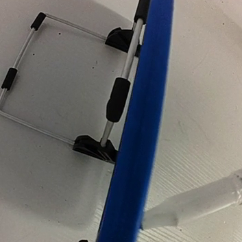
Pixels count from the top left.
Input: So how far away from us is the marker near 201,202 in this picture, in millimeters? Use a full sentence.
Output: The distance from the camera to the marker near 201,202 is 58 millimeters.
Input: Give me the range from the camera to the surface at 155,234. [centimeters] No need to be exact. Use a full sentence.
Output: The distance between the lens and the surface at 155,234 is 26 centimeters.
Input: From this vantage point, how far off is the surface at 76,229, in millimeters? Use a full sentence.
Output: In camera coordinates, the surface at 76,229 has a depth of 230 millimeters.
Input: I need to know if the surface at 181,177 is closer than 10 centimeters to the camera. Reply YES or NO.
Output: NO.
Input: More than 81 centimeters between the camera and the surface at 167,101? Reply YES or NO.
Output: NO.
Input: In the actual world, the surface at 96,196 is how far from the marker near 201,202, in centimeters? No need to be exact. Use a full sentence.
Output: Taking depth into account, the surface at 96,196 and the marker near 201,202 are 21 centimeters apart.
